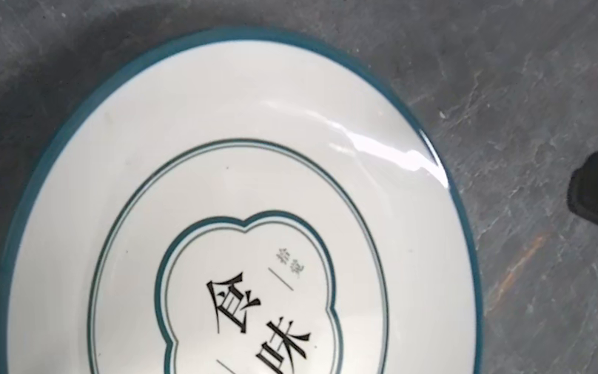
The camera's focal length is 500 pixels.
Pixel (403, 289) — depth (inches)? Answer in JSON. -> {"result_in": 9.2}
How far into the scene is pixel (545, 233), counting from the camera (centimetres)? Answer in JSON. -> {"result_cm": 33.6}
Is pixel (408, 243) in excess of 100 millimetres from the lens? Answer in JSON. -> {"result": true}
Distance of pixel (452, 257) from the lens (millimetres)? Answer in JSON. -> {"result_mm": 237}
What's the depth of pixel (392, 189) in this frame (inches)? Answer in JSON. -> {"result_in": 9.2}
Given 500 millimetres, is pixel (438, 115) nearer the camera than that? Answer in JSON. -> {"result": true}
